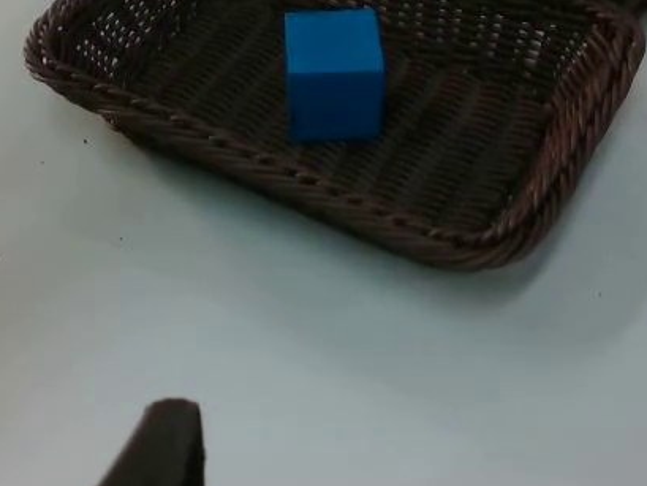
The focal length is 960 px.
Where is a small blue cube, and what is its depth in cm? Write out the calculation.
Pixel: (336, 87)
Edges: (332, 12), (338, 140)
Size in pixels = √((338 − 332)² + (140 − 12)²) = 128 px
Real size ≈ 6.9 cm
Distance = focal length × real size ÷ size in pixels = 960 × 6.9 ÷ 128 = 51.8 cm
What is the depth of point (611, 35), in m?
0.50
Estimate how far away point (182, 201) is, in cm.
52.1
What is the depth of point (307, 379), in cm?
44.4
